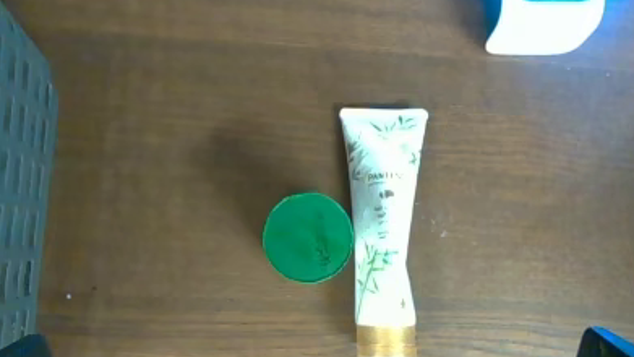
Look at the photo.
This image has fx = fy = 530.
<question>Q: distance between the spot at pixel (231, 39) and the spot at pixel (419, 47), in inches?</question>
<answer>7</answer>
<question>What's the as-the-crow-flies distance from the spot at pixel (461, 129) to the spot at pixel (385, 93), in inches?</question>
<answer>3</answer>
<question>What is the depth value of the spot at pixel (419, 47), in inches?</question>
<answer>20</answer>
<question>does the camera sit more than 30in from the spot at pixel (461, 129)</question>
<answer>nope</answer>
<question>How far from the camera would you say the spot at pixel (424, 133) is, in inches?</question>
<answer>18</answer>
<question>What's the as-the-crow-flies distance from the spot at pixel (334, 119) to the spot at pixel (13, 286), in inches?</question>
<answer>11</answer>
